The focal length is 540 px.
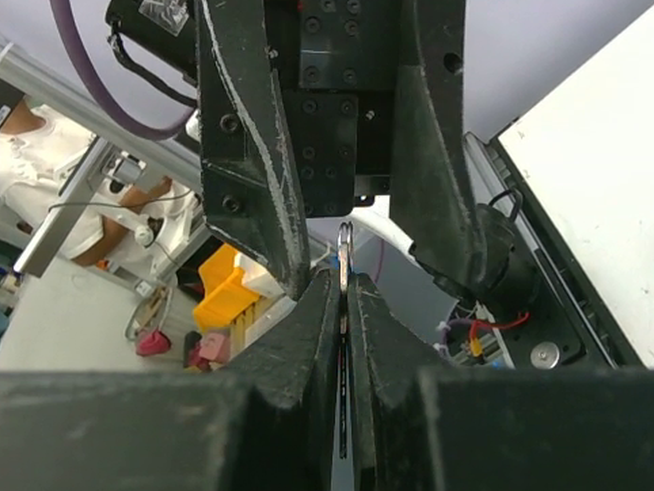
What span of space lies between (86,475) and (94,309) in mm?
2846

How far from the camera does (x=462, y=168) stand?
163mm

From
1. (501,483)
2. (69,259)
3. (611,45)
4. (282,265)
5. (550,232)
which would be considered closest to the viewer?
(501,483)

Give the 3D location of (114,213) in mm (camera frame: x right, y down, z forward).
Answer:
(-533, -82, 1365)

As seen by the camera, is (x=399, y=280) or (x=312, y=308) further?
(x=399, y=280)

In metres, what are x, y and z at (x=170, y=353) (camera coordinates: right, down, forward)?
(-0.756, 0.519, 2.656)

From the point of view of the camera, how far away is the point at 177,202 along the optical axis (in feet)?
4.82

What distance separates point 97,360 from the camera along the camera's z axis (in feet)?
8.11

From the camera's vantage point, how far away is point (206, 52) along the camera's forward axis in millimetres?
182

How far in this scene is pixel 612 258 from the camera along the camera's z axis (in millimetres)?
507

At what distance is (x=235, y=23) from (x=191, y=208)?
4.385ft

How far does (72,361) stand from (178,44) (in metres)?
2.44

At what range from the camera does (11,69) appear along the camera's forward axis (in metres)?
0.61

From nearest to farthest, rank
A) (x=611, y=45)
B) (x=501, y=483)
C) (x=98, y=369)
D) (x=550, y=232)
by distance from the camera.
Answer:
(x=501, y=483)
(x=550, y=232)
(x=611, y=45)
(x=98, y=369)

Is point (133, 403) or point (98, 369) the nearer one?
point (133, 403)

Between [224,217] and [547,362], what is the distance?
0.41m

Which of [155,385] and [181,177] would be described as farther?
[181,177]

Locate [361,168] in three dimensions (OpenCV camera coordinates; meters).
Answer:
(0.015, -0.032, 0.221)

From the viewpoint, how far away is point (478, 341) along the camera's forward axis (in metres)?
0.57

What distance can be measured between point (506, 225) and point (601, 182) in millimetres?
151

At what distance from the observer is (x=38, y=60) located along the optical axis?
63.2 cm

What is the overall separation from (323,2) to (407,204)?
80mm

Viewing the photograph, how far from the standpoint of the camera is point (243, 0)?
169mm
